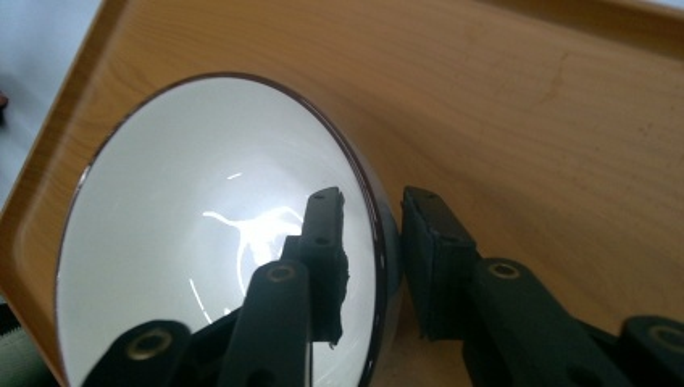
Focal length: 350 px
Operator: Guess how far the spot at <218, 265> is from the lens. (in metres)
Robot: 0.148 m.
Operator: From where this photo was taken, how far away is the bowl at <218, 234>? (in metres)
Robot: 0.144 m.
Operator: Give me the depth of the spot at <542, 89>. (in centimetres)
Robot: 12.6 cm.
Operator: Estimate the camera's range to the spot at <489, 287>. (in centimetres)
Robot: 6.4 cm.
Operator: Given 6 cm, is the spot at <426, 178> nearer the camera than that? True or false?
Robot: False.
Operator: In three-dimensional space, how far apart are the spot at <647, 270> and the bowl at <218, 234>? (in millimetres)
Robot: 150 mm.
